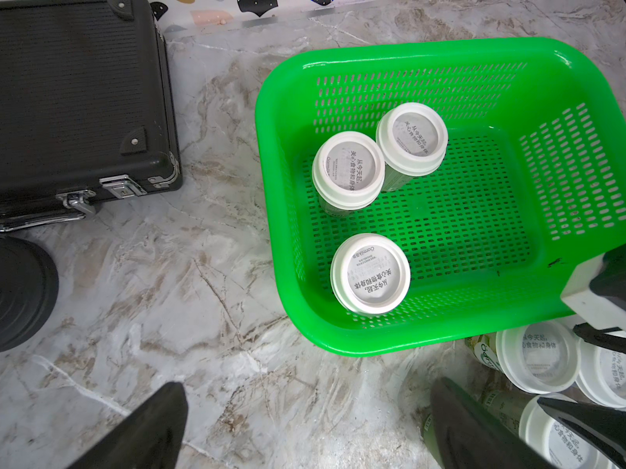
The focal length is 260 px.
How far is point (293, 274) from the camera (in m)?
0.214
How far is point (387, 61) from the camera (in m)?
0.260
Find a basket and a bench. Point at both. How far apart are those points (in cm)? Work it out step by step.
Basket: pixel (383, 337), depth ≈ 20.2 cm
Bench: pixel (200, 304), depth ≈ 29.1 cm
Difference in the image plane ≈ 17.6 cm
Depth difference = 29.1 - 20.2 = 8.9 cm
Straight-line distance = √(difference in the image plane² + depth difference²) = √(17.6² + 8.9²) = 19.7 cm
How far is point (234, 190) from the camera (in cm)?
32.0
